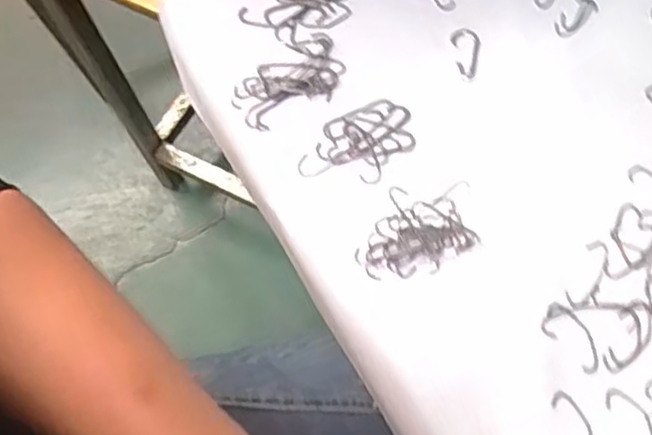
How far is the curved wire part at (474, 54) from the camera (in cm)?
43.1
